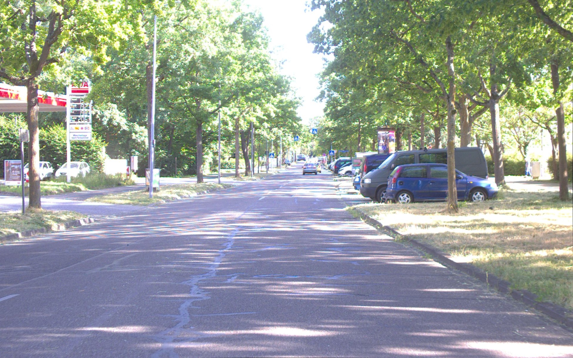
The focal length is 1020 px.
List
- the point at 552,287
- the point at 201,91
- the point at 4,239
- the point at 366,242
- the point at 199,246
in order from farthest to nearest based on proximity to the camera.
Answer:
the point at 201,91 → the point at 4,239 → the point at 366,242 → the point at 199,246 → the point at 552,287

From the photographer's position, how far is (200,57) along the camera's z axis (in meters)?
51.5

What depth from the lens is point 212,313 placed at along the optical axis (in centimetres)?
1027

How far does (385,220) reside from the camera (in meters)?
26.0

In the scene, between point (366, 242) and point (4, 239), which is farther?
point (4, 239)

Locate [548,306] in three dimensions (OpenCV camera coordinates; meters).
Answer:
(2.71, 1.34, 10.52)

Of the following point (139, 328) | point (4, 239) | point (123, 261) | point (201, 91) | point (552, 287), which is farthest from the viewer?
point (201, 91)

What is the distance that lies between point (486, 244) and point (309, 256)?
134 inches

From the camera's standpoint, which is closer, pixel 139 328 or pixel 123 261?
pixel 139 328

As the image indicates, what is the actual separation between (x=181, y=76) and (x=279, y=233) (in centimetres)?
3384

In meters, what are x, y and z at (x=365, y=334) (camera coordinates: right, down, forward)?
(0.71, 1.40, 9.06)

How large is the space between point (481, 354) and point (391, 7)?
59.2 ft

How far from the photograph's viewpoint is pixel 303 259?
635 inches

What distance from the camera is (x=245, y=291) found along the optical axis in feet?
39.7

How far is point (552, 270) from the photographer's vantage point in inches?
527

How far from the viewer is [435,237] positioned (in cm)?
1954

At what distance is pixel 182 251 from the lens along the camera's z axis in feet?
58.9

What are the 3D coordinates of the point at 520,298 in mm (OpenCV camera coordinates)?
(2661, 1378, 11522)

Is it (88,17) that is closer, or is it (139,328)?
(139,328)

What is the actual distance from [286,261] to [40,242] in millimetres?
8355

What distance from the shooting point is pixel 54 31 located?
32.8 metres

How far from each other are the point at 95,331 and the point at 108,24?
2103cm

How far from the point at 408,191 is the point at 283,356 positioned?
2643 cm
